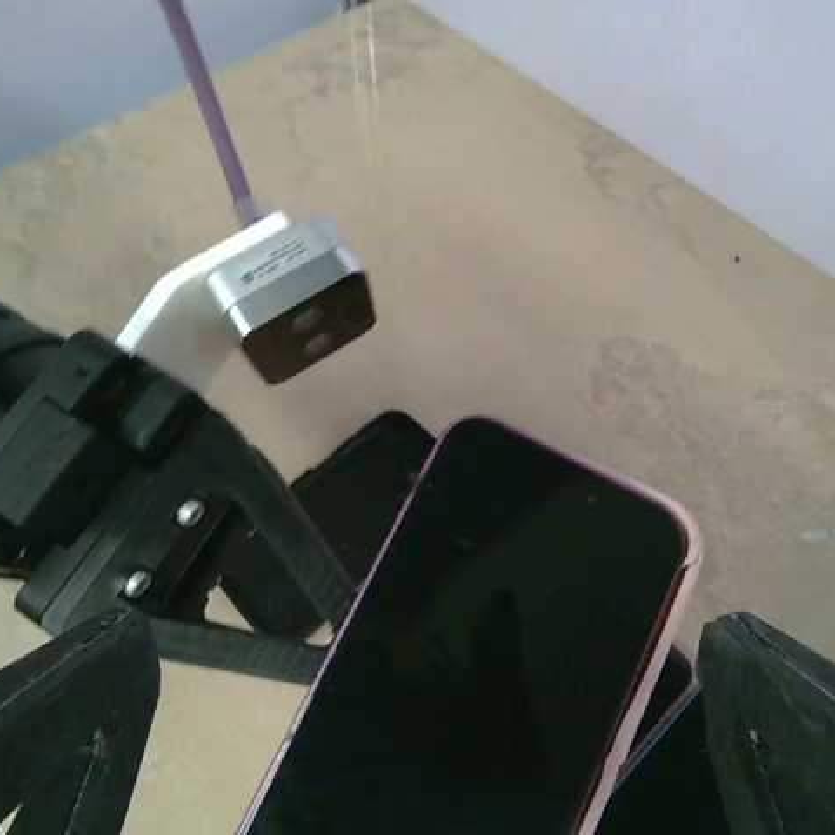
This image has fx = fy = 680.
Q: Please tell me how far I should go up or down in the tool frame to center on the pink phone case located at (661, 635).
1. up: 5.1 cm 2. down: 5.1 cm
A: 2
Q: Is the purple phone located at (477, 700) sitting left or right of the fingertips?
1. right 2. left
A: 1
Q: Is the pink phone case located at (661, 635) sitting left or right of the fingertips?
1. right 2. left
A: 1
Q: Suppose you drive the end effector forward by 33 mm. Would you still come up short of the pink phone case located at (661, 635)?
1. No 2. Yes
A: 2
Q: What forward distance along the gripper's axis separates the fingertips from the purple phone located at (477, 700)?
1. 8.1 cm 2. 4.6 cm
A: 2
